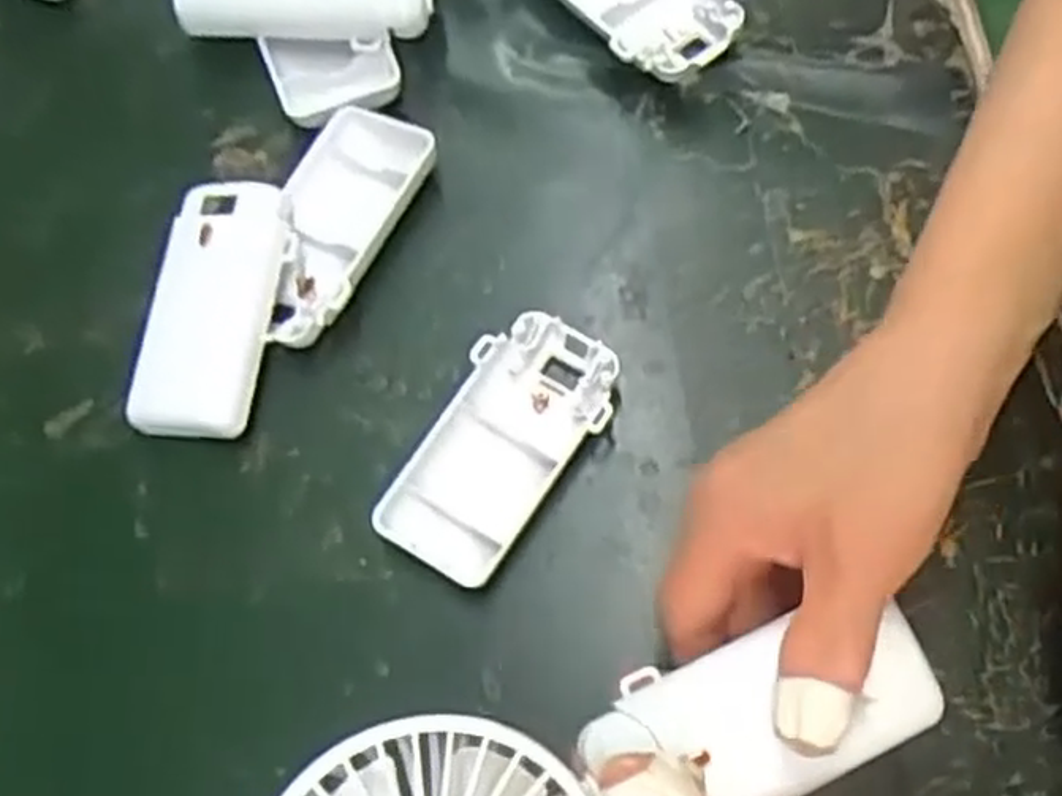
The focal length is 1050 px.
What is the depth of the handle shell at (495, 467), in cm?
36.0
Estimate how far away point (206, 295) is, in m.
0.359
